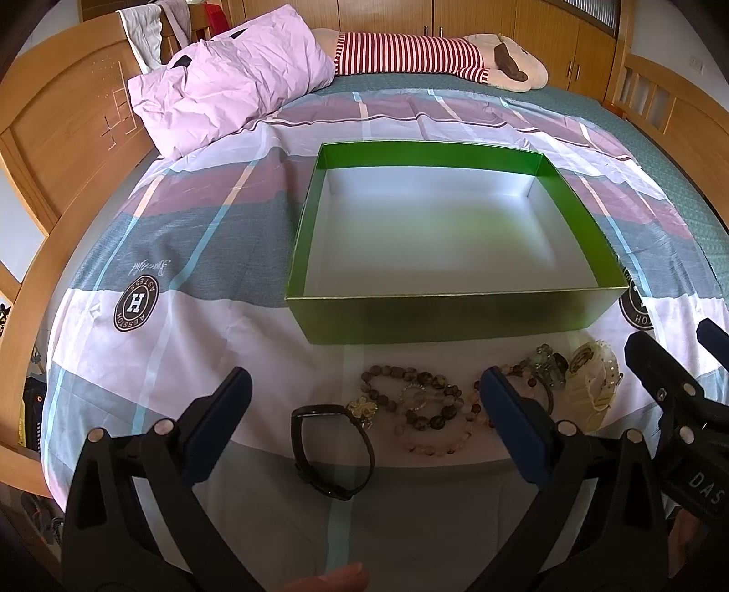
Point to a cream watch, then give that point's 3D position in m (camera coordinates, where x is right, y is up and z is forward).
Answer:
(592, 378), at (0.183, -0.071, 0.160)

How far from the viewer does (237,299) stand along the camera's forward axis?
0.257 m

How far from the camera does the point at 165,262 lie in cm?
29.2

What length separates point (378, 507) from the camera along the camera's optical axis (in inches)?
6.01

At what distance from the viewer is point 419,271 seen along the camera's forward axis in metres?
0.265

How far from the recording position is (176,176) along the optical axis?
418 millimetres

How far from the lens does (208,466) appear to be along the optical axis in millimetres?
64

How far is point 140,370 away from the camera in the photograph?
21.4 centimetres

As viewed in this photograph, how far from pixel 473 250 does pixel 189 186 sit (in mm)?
456

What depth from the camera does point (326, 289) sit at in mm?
258

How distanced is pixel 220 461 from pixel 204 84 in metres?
0.694

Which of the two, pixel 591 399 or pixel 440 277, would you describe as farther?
pixel 440 277

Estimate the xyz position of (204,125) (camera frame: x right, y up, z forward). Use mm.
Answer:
(-342, 354, 452)

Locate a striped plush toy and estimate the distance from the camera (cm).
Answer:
[433,55], 69.1 cm

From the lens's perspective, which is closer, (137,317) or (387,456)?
(387,456)

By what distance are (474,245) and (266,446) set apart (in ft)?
0.895

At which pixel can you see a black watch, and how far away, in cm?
(335,449), 18.0 cm

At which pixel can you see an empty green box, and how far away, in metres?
(456, 314), 0.184 metres

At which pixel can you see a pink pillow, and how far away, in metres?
(228, 87), 0.446 metres

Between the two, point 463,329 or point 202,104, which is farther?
point 202,104

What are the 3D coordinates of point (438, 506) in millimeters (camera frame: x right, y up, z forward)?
(52, -153, 150)

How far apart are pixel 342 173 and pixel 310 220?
11.0 centimetres
